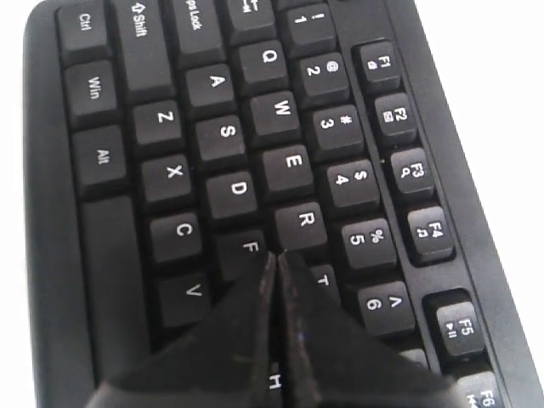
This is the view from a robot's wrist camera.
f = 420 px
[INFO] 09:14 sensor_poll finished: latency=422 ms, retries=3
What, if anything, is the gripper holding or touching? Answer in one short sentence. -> It doesn't appear to be holding anything, though its tips are over the keys of a keyboard and may be touching them.
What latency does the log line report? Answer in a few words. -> 422 ms
depth of the keyboard near (213, 137) -> about 5.3 inches
Depth reading at the surface at (23, 142)? -> about 5.7 inches
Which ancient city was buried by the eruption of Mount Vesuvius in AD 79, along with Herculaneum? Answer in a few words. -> Pompeii
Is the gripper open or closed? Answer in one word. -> Closed
Checking: how far is the surface at (447, 42) from my camera right now? -> about 6.5 inches
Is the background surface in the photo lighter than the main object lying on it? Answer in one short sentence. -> Yes, the background surface is much lighter than the object.
